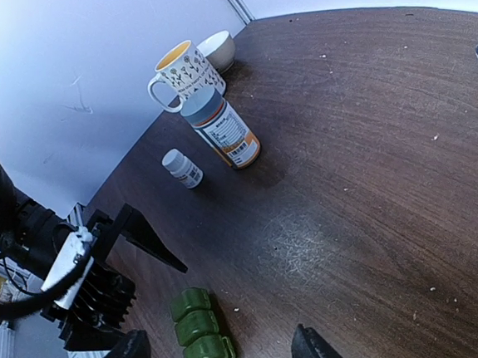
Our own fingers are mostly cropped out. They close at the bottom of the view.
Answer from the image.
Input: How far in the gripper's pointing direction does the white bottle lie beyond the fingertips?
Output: 12.2 in
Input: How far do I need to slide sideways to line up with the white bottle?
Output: 1.9 in left
